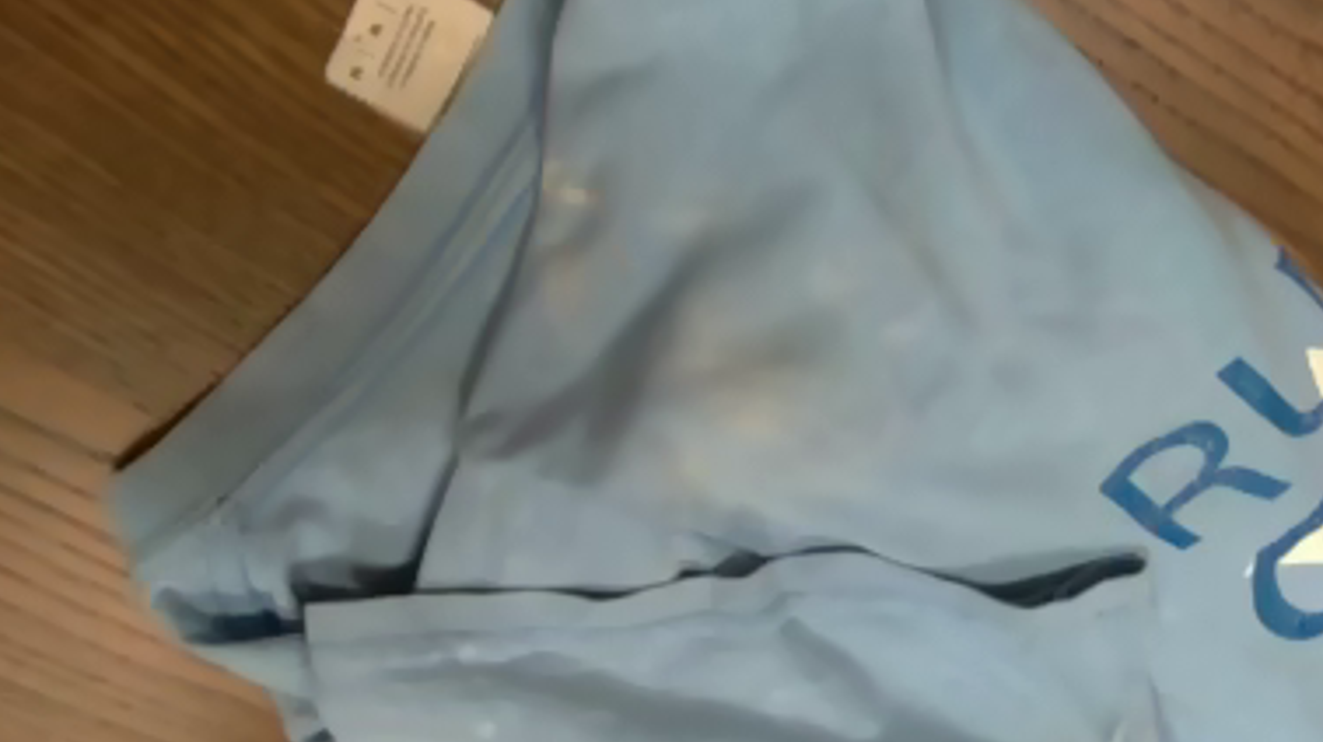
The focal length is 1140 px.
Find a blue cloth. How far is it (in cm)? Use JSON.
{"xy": [796, 348], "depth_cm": 25.1}
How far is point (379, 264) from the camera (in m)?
0.238
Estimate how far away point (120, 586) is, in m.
0.268
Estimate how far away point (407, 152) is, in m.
0.229
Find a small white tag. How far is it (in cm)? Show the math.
Position in the image: (414, 29)
Edge pixels: (352, 14), (460, 72)
Size in pixels = √((460 − 352)² + (72 − 14)²) = 123 px
Actual size ≈ 2.3 cm
Depth = focal length × actual size / size in pixels = 1140 × 2.3 / 123 = 21.3 cm
